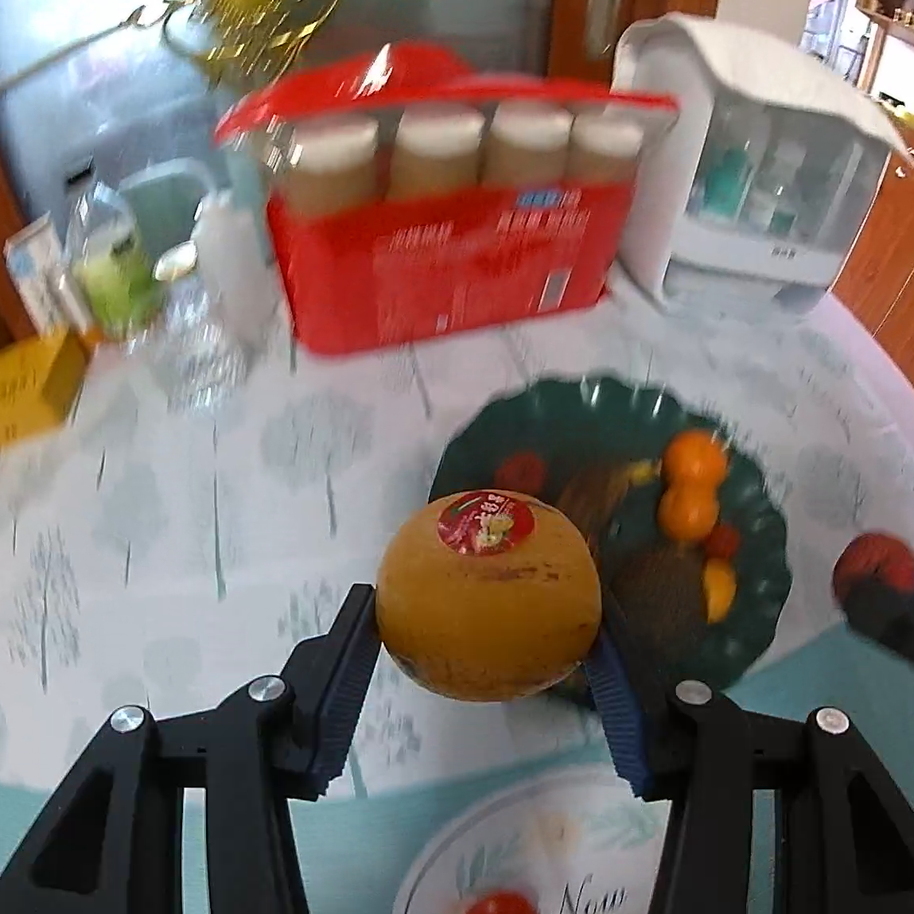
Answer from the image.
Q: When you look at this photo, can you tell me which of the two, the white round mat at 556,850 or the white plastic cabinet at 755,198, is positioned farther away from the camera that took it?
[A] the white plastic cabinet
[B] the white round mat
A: [A] the white plastic cabinet
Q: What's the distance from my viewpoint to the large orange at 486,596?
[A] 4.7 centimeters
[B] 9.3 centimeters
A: [B] 9.3 centimeters
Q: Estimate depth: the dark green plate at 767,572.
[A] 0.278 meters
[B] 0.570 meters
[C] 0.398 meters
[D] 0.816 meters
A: [A] 0.278 meters
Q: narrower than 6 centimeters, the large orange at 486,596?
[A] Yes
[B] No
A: [A] Yes
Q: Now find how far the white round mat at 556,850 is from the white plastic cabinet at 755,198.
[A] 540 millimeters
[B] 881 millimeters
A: [A] 540 millimeters
